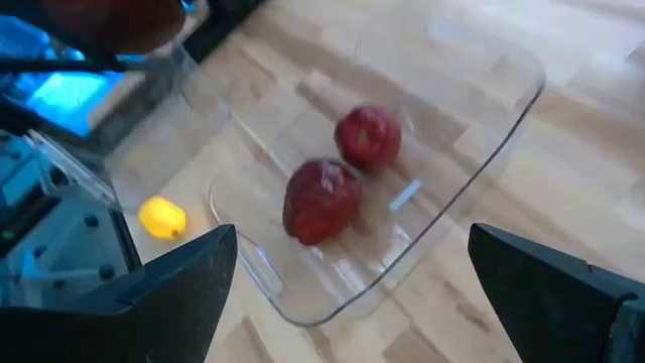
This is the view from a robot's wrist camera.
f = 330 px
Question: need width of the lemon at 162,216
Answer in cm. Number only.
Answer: 6.0

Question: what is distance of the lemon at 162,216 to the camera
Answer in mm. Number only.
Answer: 410

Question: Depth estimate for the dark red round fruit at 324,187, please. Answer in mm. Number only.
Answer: 298

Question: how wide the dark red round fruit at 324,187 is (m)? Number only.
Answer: 0.069

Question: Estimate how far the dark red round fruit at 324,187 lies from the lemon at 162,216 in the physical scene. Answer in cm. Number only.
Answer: 23.7

